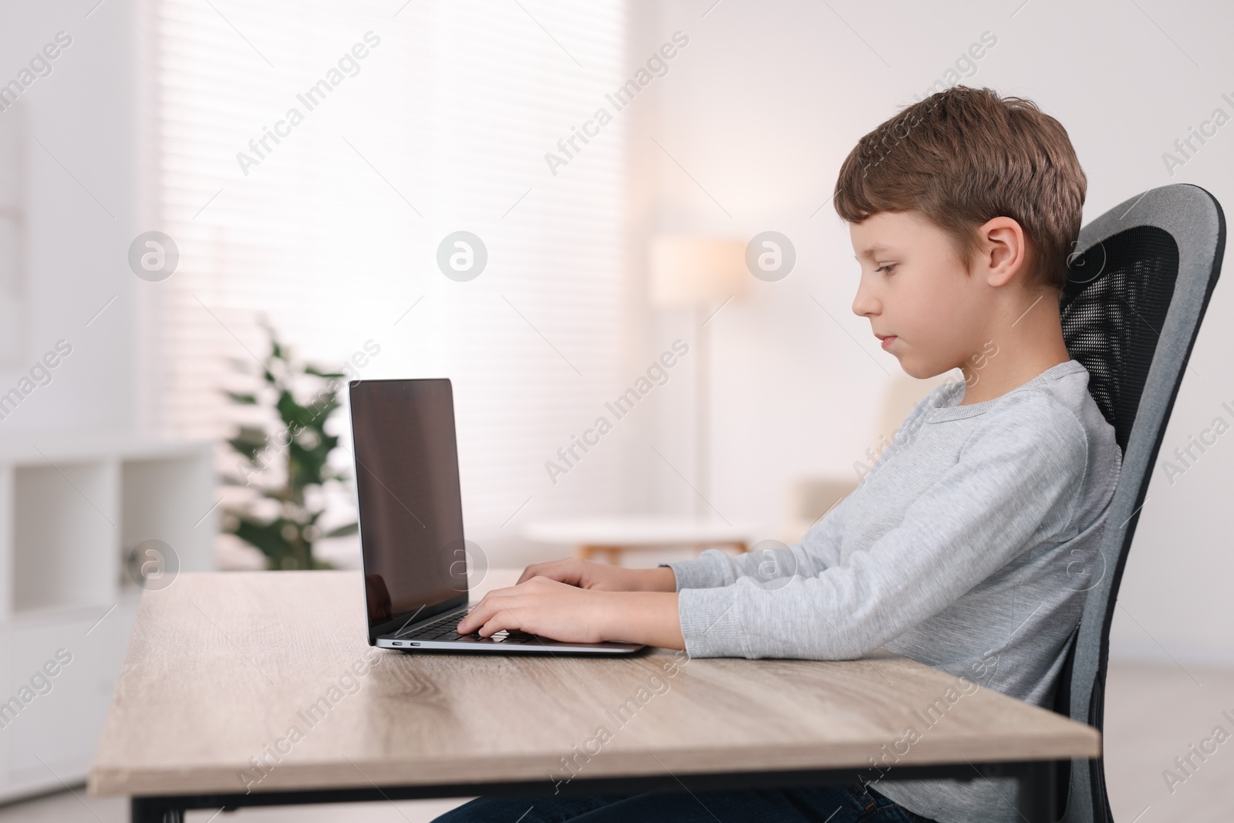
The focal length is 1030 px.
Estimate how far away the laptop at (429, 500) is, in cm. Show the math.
Opposite edges: (371, 644), (633, 644)
Physical size ≈ 25.2 cm
Apparent size = 633 − 371 = 262 px
Distance from the camera = focal length × physical size ÷ apparent size = 1030 × 25.2 ÷ 262 = 99.1 cm
